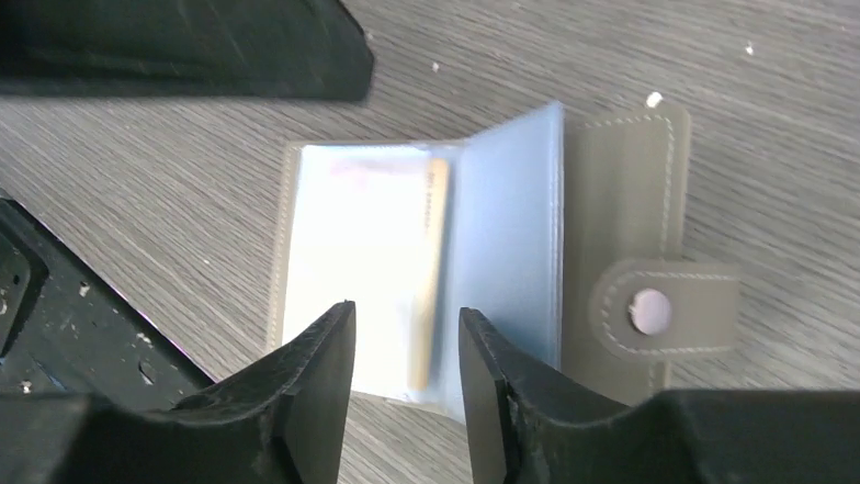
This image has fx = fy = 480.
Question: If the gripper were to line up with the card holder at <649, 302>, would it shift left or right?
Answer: right

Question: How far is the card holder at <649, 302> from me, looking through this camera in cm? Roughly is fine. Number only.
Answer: 10

